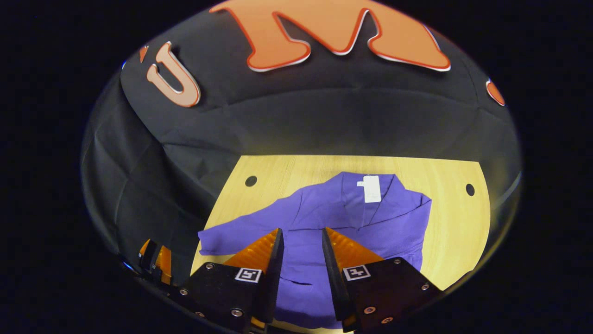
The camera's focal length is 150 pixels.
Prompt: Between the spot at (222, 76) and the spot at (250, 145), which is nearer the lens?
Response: The spot at (222, 76), by the look of it.

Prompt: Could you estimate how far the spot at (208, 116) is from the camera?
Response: Estimated at 36.2 centimeters.

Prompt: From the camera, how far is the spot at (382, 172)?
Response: It's about 42.2 centimeters away.

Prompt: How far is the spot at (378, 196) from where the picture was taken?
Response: Somewhere near 36.5 centimeters.

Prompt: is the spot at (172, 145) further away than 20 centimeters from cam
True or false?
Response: true

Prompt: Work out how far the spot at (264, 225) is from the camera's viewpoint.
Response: Depth: 40.9 centimeters.

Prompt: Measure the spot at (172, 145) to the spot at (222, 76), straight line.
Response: That's roughly 47.2 centimeters.

